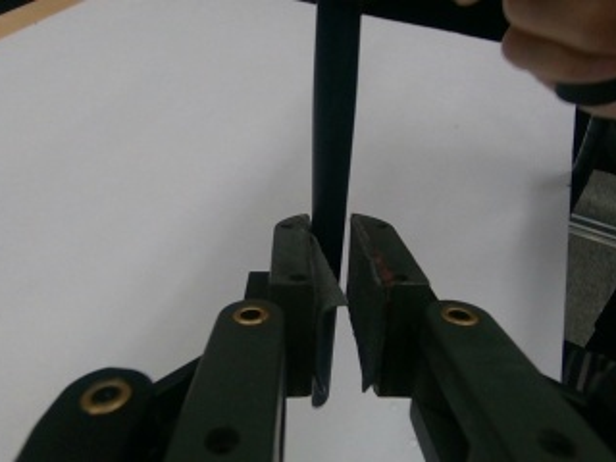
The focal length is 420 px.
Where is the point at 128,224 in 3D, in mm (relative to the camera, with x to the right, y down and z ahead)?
(-107, -4, 243)

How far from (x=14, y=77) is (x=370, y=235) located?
377 mm

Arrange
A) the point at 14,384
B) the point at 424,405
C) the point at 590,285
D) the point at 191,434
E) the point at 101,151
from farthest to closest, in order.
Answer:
the point at 590,285 > the point at 101,151 > the point at 14,384 > the point at 424,405 > the point at 191,434

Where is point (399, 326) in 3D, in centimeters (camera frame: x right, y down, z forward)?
(1.7, 1.8, 8.0)

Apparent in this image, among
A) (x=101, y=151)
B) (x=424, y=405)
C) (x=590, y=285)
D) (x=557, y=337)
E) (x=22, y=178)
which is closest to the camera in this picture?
(x=424, y=405)

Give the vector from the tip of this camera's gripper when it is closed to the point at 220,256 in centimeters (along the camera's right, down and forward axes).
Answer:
(-5.4, 0.7, 11.8)

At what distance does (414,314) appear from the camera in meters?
0.079

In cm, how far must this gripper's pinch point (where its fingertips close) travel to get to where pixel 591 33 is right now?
11.1

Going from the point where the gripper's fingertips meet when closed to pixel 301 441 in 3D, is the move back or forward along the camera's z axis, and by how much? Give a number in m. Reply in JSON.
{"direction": "forward", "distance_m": 0.058}

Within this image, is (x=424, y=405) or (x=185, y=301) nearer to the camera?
(x=424, y=405)

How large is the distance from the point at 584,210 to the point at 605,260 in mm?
193

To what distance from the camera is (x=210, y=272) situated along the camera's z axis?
22.5 centimetres

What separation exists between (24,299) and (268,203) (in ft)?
0.468

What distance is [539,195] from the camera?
11.23 inches

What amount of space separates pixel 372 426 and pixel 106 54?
0.378 meters

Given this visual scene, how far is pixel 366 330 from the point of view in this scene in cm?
9.1

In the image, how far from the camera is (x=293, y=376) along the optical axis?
81mm

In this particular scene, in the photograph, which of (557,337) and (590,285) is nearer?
(557,337)

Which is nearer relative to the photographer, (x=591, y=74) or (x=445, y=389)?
(x=445, y=389)

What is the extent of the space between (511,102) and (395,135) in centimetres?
11.9

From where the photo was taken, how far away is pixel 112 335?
19.6 centimetres

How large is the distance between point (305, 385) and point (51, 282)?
18.8 centimetres

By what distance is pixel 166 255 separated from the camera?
23.0 centimetres

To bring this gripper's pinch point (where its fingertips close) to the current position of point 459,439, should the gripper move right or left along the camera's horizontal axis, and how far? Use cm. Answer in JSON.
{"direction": "right", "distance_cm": 1.9}

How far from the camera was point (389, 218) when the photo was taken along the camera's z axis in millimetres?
261

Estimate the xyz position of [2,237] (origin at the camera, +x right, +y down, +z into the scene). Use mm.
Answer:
(-174, 4, 229)

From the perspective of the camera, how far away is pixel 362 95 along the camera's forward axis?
35.4 cm
